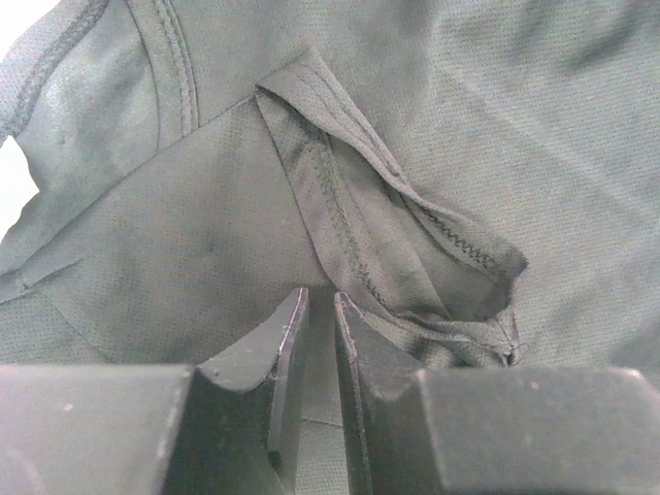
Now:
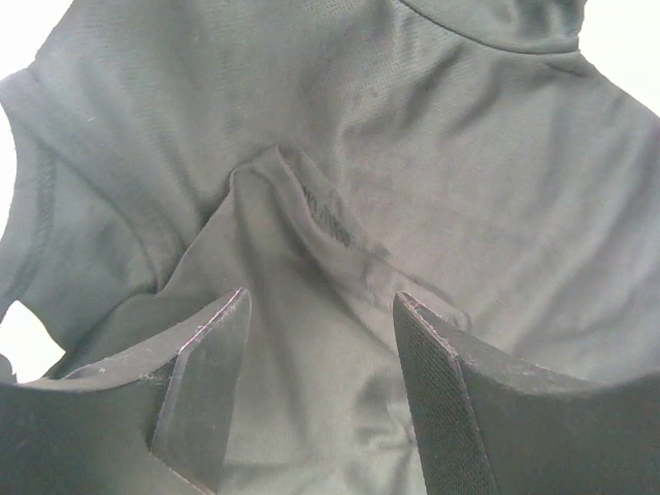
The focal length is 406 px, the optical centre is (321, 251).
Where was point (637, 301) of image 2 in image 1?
out of view
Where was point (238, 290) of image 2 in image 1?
moved
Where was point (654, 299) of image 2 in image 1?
out of view
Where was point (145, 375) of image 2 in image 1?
on the gripper
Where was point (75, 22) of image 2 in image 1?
out of view
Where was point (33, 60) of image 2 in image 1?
out of view
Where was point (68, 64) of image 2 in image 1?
out of view
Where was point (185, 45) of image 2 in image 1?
out of view
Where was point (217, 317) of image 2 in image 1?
on the gripper
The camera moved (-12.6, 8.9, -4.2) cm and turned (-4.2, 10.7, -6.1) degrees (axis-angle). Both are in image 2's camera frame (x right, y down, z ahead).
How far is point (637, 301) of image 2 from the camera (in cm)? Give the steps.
In image 1: out of view, so can't triangulate
Depth: about 24.8 cm
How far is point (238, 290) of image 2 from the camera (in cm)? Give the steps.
In image 1: it moved, so can't triangulate
Depth: about 14.6 cm
